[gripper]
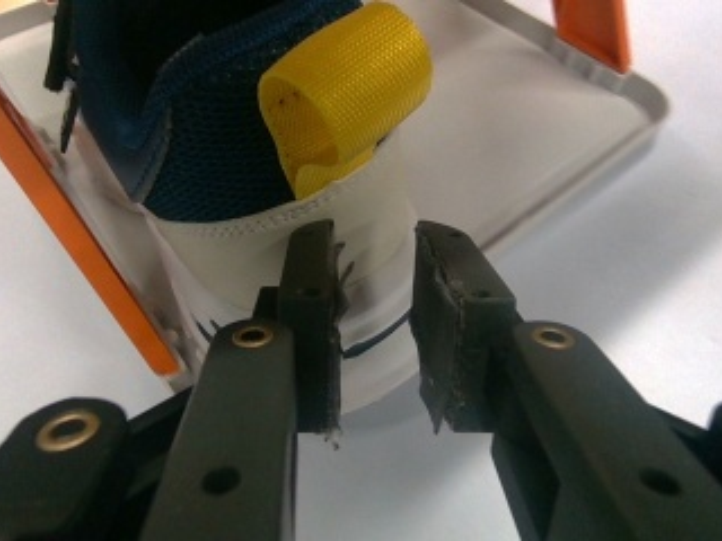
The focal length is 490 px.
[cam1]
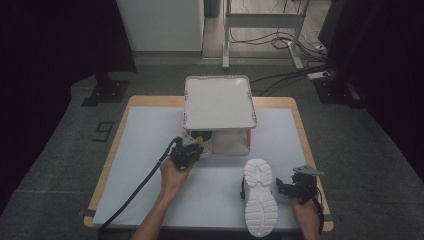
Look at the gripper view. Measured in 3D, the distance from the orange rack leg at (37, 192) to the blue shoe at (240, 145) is 56 mm.
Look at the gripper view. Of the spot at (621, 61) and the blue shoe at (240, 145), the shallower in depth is the blue shoe at (240, 145).
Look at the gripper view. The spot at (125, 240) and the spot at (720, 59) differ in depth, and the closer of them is the spot at (125, 240).
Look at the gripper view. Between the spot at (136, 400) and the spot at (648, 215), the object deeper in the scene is the spot at (648, 215).
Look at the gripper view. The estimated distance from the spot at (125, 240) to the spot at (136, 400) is 64 mm.
